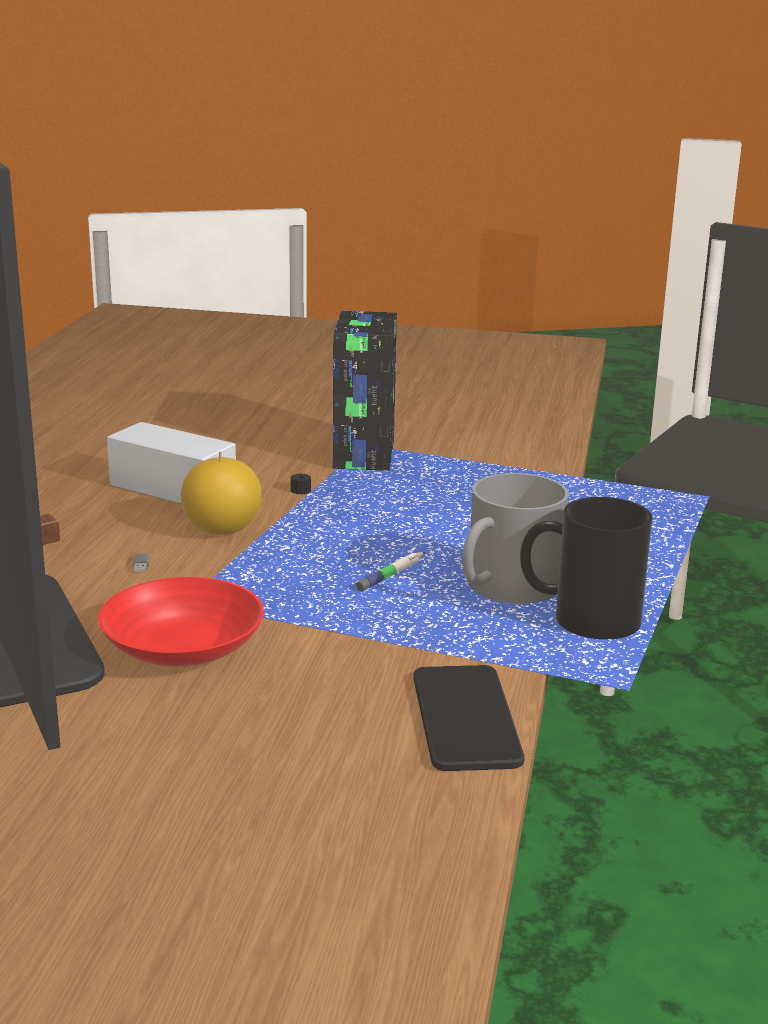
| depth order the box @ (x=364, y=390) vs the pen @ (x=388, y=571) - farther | The box. |
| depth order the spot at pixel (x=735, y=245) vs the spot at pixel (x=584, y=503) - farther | The spot at pixel (x=735, y=245). |
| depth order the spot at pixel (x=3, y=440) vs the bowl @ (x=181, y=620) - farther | The bowl @ (x=181, y=620). |
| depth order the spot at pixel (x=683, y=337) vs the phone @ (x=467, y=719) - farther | The spot at pixel (x=683, y=337). |
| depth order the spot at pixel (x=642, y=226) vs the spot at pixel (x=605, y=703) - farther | The spot at pixel (x=642, y=226). |
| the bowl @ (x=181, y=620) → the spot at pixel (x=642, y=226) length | 4.08 meters. |
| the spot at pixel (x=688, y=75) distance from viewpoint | 4.79 meters. |
